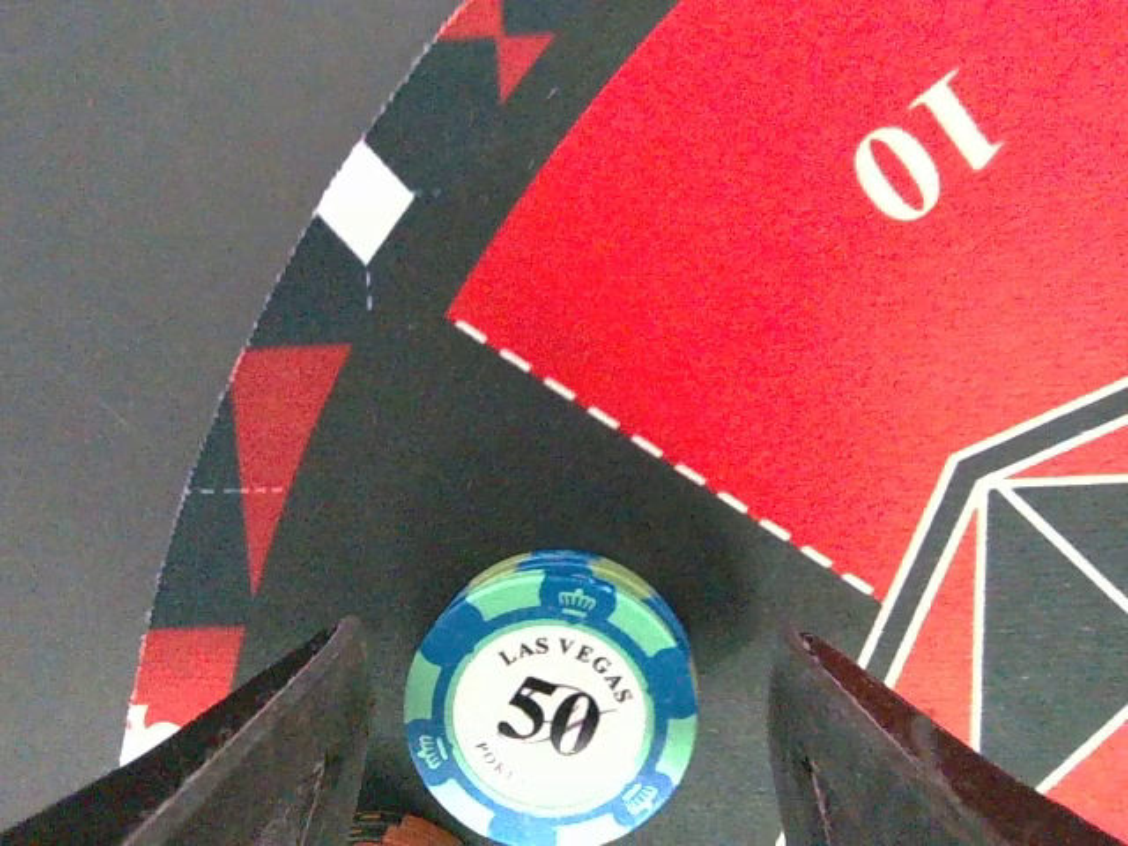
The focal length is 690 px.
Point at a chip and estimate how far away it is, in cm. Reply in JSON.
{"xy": [550, 704], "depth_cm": 9.2}
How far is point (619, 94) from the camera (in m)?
0.096
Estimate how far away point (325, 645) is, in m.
0.083
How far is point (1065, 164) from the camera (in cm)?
9.5
